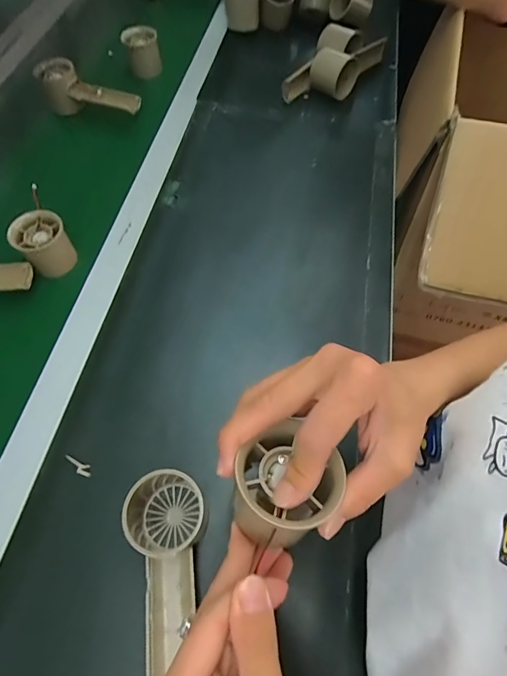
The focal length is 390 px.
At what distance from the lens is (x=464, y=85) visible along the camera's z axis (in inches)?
25.56

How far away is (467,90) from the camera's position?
2.162ft

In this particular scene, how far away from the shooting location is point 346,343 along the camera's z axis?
0.448 metres

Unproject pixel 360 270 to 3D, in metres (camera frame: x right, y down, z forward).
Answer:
(0.125, -0.078, 0.459)

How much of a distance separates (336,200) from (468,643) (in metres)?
0.471

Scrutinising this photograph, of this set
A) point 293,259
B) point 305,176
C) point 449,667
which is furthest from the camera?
point 305,176

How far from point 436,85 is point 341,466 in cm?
68.0

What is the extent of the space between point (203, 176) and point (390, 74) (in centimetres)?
38.6

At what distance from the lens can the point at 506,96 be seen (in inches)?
25.75

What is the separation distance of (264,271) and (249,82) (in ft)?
1.428

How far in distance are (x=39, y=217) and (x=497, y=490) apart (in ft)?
1.574

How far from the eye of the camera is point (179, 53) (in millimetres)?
872

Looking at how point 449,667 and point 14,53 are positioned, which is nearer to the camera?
point 449,667

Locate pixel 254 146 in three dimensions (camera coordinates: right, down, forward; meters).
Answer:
(0.002, -0.270, 0.555)

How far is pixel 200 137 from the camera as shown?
0.566 metres

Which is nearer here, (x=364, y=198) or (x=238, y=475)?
(x=238, y=475)

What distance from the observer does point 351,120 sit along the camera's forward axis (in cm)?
59.0

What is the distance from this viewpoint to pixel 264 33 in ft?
2.327

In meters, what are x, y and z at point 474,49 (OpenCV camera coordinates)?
(0.324, -0.421, 0.574)

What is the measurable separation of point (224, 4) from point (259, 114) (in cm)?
24.6

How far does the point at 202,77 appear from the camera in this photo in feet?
2.169

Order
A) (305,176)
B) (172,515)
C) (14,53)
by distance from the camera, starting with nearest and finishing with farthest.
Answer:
(172,515)
(305,176)
(14,53)

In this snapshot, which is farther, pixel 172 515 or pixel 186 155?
pixel 186 155
